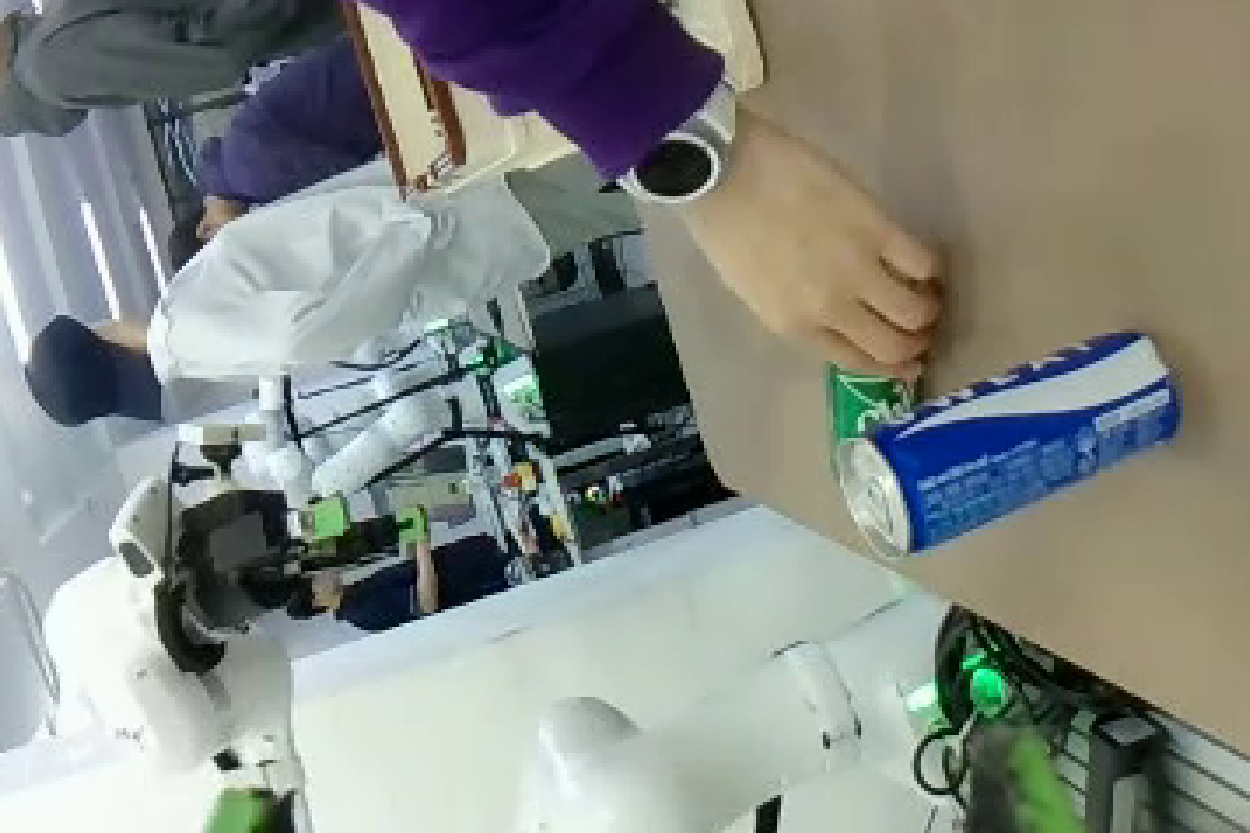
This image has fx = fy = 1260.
(1) Set the gripper width for the blue can at (1006, 442): how wide is it? Give it in millimetres.
Solution: ~49 mm
(2) Need depth of the blue can at (1006, 442) from the camera. Give it in millimetres.
Solution: ~460 mm
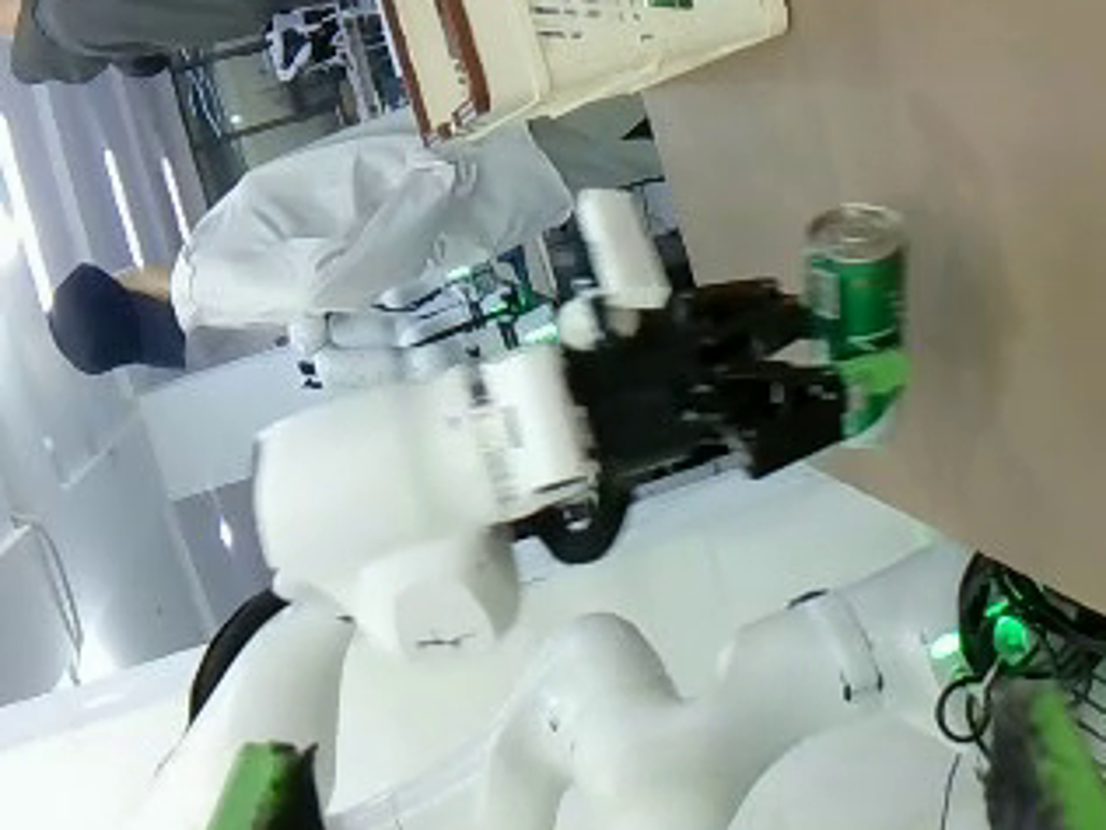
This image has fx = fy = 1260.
(3) Set the gripper width for the green-rimmed can at (855, 246): how wide is it? Give it in millimetres.
Solution: ~47 mm
(4) Need depth of the green-rimmed can at (855, 246) from the camera. Give it in millimetres.
Solution: ~642 mm
